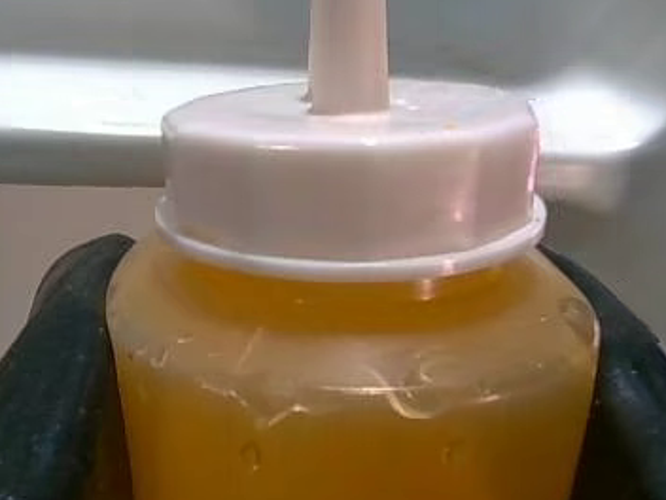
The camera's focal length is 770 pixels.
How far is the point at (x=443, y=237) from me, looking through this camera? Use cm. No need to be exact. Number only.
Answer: 6
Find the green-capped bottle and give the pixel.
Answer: Not found.
